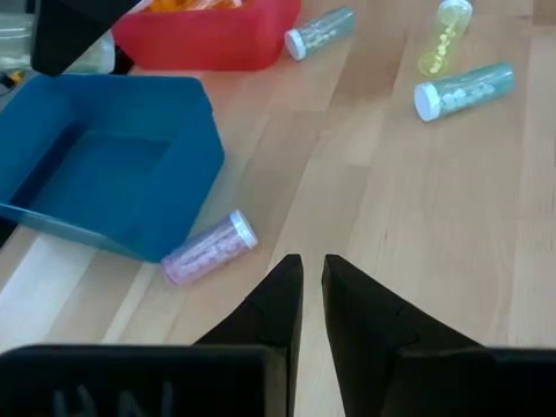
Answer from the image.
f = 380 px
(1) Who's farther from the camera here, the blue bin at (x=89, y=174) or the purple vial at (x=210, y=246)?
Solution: The blue bin
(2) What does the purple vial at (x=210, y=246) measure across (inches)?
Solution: 0.9 in
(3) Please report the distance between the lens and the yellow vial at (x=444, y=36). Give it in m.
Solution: 0.320 m
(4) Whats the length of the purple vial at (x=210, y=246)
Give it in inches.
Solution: 2.5 in
